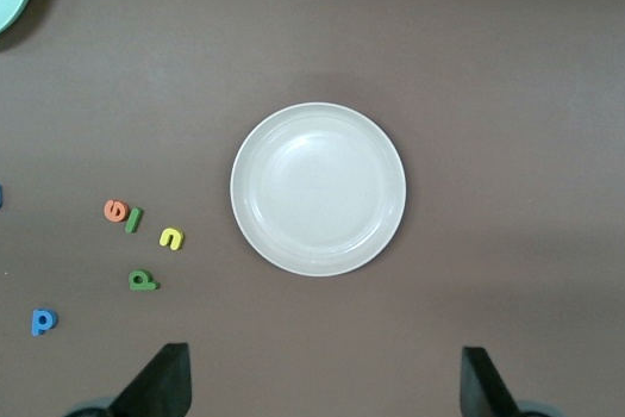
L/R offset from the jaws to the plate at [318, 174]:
3.4 cm to the left
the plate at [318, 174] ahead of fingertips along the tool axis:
38.3 cm
